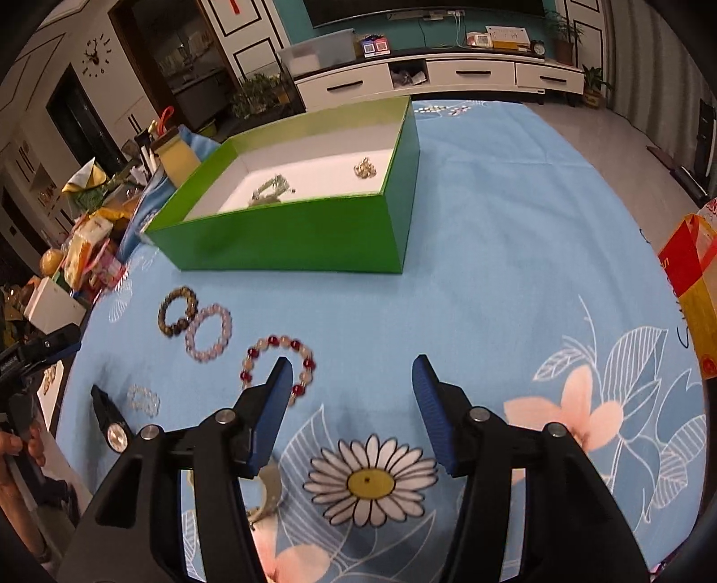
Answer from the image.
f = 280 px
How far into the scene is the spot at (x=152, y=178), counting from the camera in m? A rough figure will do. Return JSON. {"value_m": 0.39}
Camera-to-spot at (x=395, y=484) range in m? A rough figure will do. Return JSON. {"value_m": 0.12}
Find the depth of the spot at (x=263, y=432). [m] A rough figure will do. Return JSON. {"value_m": 0.08}
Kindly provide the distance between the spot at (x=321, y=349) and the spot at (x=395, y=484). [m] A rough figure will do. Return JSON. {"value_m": 0.10}
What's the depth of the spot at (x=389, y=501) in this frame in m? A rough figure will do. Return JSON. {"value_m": 0.12}
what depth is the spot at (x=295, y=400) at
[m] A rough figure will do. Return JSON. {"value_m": 0.17}
